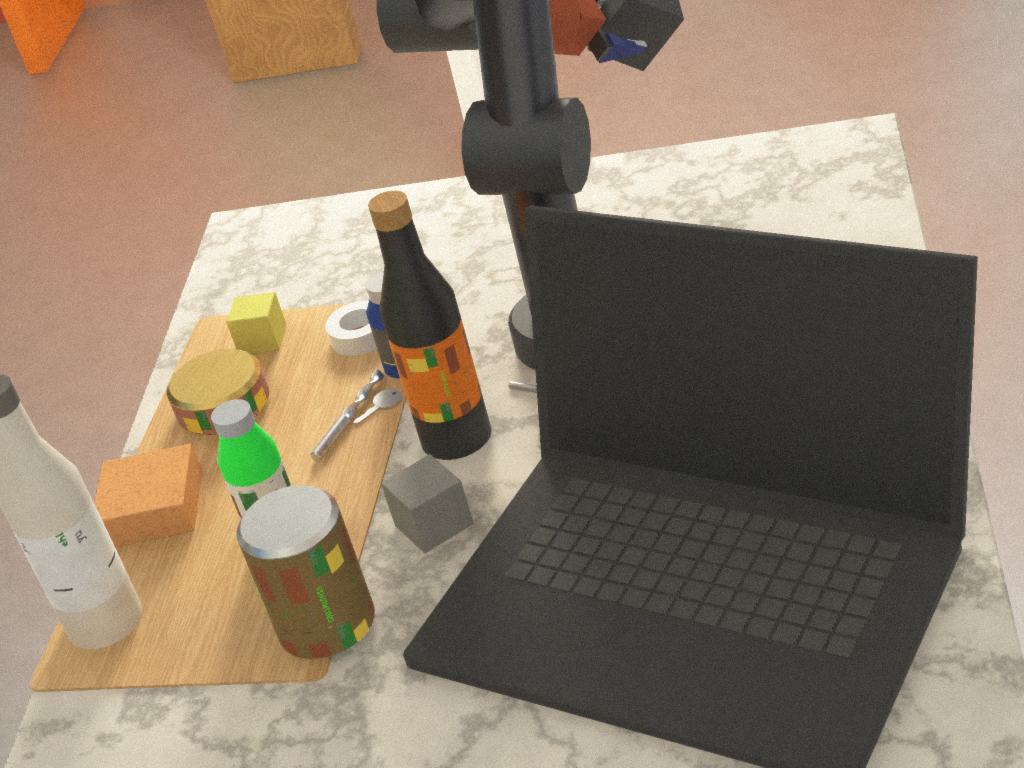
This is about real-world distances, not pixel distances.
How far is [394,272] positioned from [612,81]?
8.450 ft

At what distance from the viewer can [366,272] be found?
64.22 inches

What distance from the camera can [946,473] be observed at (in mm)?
1164

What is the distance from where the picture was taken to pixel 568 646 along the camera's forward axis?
1.173 meters

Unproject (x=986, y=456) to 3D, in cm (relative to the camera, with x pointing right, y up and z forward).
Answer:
(72.3, -11.0, 258.3)

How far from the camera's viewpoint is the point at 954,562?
1.170 meters

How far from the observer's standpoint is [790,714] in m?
1.087

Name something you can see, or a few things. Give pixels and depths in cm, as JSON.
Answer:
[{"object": "block", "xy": [427, 503], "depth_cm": 127.5}, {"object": "key", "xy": [382, 403], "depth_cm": 145.0}]

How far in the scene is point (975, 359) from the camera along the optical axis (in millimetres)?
2768

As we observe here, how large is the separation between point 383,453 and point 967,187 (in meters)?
2.049

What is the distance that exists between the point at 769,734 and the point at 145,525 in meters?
0.551

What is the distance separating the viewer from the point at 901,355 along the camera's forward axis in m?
1.147

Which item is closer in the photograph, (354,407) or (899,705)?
(899,705)

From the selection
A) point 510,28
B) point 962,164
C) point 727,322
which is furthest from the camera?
point 962,164

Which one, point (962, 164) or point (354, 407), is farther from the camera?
point (962, 164)

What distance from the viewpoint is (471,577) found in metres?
1.248

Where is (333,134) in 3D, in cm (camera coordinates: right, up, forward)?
(-40.5, 56.6, 384.9)

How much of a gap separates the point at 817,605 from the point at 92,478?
2.081 m
